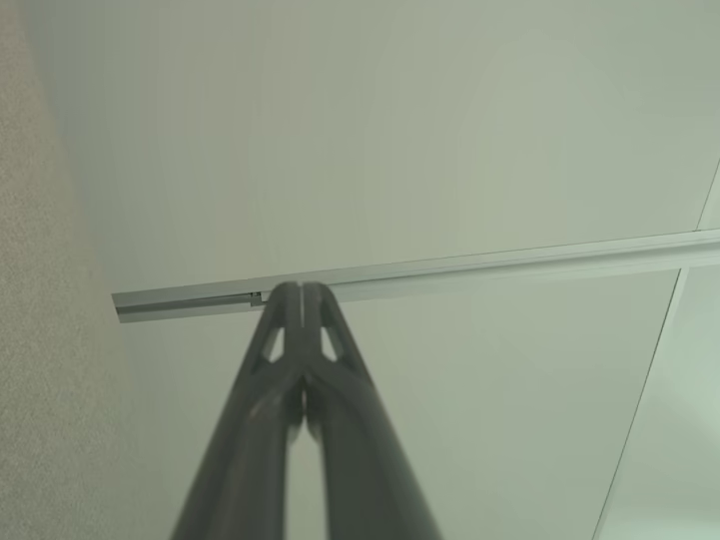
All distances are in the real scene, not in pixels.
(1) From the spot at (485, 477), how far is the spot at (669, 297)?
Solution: approximately 544 mm
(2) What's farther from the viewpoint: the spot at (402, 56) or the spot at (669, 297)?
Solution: the spot at (669, 297)
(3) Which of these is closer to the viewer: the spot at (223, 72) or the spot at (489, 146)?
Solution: the spot at (223, 72)
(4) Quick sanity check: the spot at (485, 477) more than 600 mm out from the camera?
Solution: yes
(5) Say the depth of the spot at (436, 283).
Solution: approximately 882 mm
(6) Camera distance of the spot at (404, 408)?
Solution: approximately 994 mm
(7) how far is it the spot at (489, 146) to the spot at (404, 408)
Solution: approximately 532 mm
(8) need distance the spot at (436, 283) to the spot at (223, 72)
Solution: approximately 497 mm
